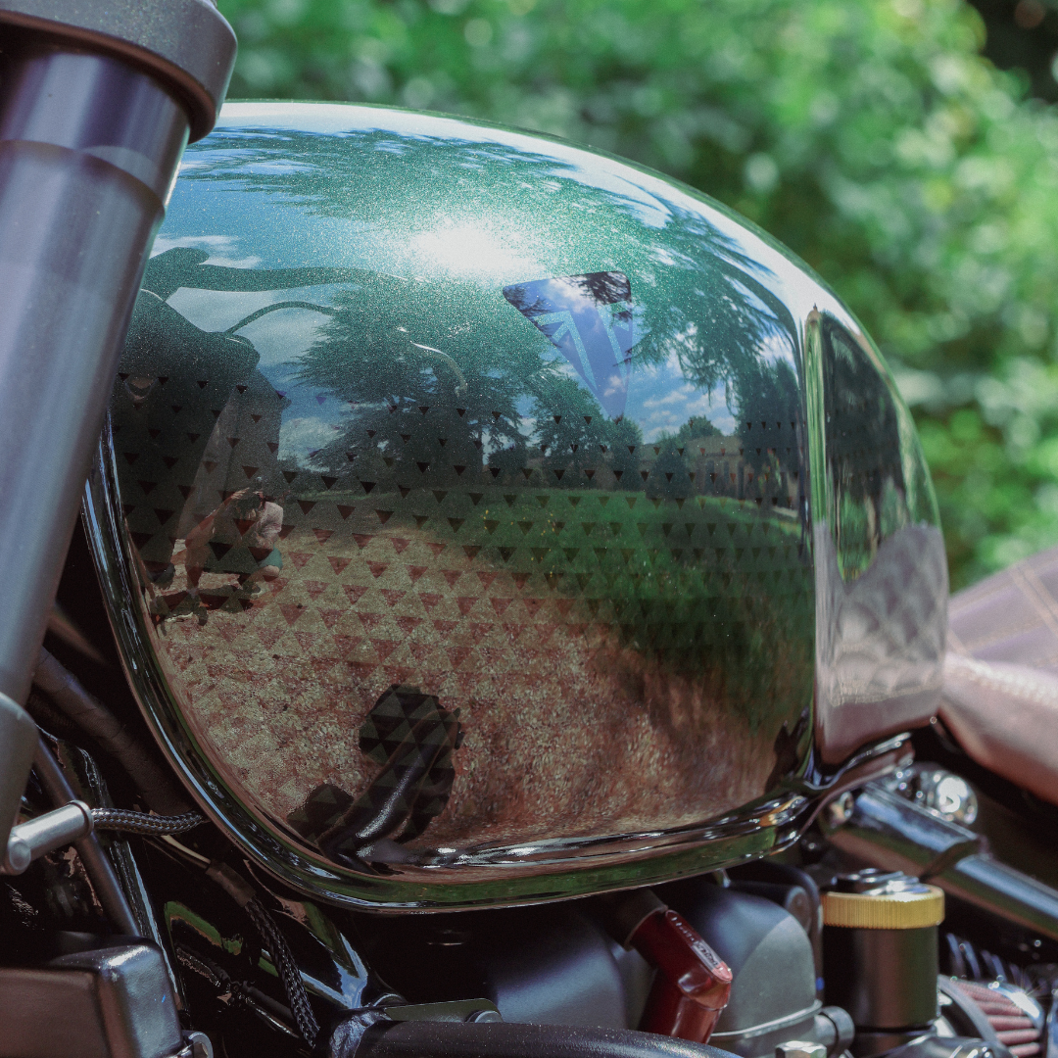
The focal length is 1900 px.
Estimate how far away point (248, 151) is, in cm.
86.1
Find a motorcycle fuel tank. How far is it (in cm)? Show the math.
Location: (499, 515)
Edges: (143, 300), (880, 738)
Apparent size = √((880 - 143)² + (738 - 300)²) = 857 px
Actual size ≈ 37.8 cm
Distance = focal length × actual size / apparent size = 1900 × 37.8 / 857 = 83.8 cm
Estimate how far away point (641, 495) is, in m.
0.855
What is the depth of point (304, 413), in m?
0.796
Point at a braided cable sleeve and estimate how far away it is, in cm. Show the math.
Location: (286, 970)
Edges: (254, 899), (315, 1040)
Apparent size = √((315 - 254)² + (1040 - 899)²) = 154 px
Actual size ≈ 6.9 cm
Distance = focal length × actual size / apparent size = 1900 × 6.9 / 154 = 85.1 cm
